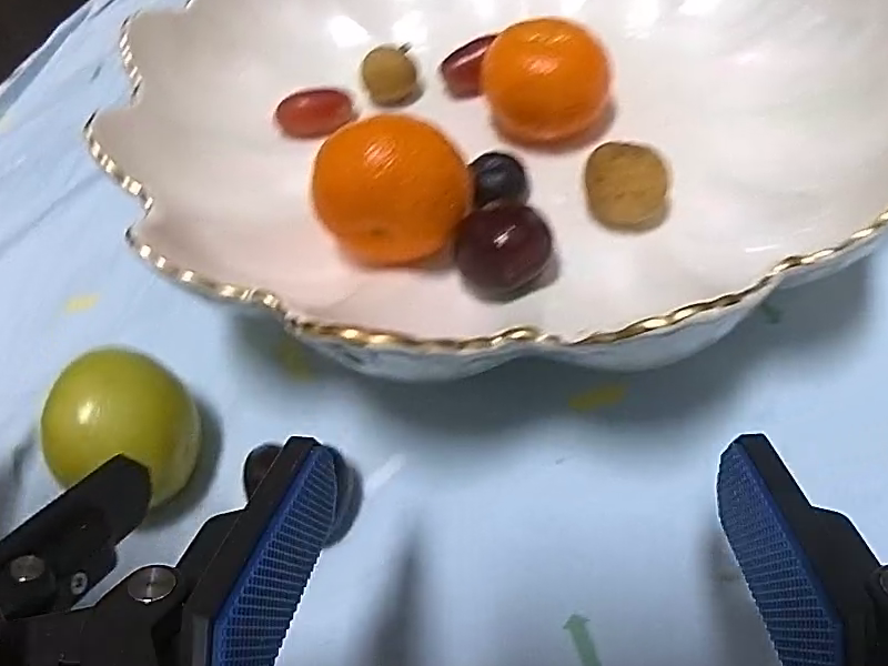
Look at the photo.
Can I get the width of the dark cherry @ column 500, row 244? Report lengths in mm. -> 28 mm
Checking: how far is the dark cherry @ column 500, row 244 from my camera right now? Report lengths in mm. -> 190 mm
